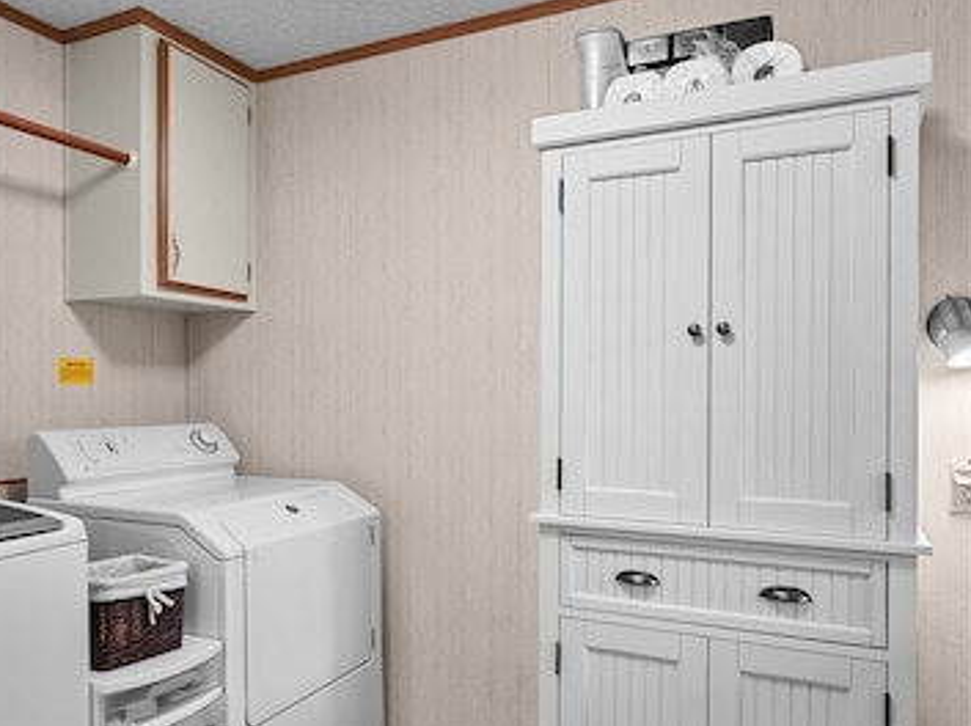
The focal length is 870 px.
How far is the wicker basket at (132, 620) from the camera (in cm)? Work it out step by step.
Endpoints: (138, 553), (138, 664)
Actual span ~ 25.4 cm
Span in the image = 664 - 553 = 111 px
Depth = focal length * actual span / span in the image = 870 * 25.4 / 111 = 199.1 cm
